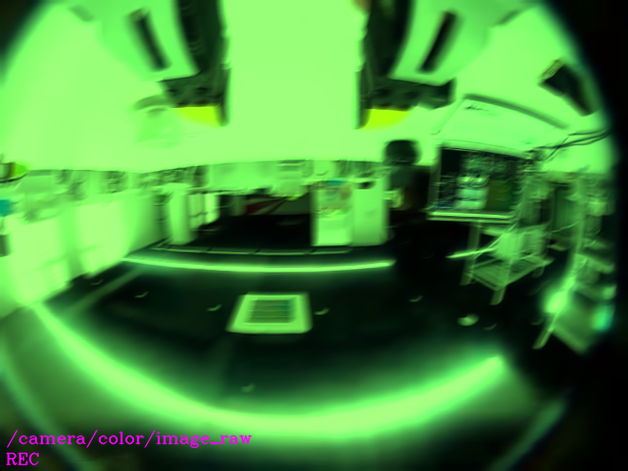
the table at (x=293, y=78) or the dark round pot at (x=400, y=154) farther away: the dark round pot
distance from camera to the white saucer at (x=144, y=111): 0.27 m
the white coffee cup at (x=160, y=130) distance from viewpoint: 0.27 m
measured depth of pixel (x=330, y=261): 4.82 m
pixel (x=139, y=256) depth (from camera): 4.58 m
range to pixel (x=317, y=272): 4.06 m
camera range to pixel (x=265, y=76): 0.25 m
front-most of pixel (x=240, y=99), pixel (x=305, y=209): pixel (x=240, y=99)
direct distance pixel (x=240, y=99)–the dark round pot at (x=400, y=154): 0.53 m
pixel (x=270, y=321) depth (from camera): 2.33 m
